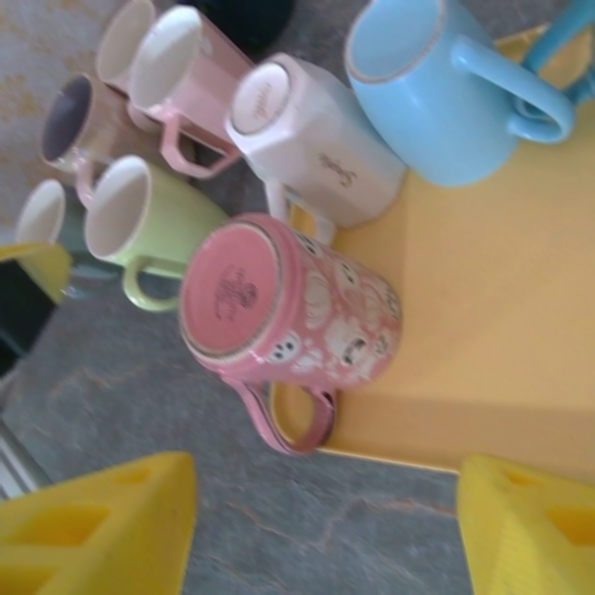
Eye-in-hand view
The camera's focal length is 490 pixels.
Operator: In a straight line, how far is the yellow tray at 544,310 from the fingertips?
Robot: 0.217 m
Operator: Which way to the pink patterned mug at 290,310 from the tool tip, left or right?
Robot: Left
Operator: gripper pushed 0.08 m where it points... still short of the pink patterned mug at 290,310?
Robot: Yes
